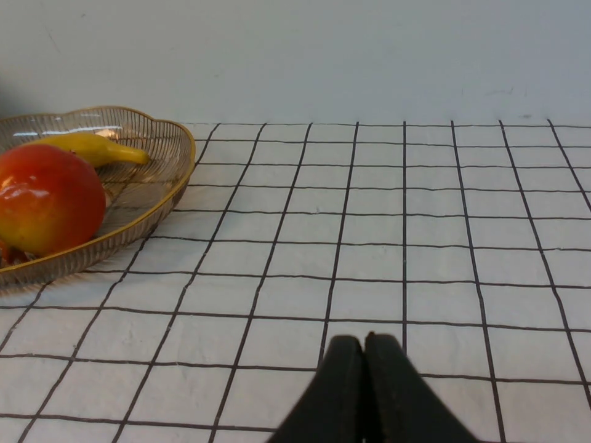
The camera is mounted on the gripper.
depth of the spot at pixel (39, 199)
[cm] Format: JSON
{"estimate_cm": 37.3}
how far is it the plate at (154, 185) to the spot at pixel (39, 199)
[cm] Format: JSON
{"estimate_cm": 13.0}
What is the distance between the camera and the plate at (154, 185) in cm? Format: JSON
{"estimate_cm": 49.5}
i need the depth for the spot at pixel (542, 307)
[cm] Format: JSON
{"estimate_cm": 33.3}
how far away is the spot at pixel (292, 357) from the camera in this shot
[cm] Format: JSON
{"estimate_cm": 32.5}
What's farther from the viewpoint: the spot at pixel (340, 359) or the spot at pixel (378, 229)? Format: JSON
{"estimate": "spot at pixel (378, 229)"}
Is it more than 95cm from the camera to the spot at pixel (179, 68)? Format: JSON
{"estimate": false}
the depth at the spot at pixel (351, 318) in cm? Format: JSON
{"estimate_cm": 34.4}
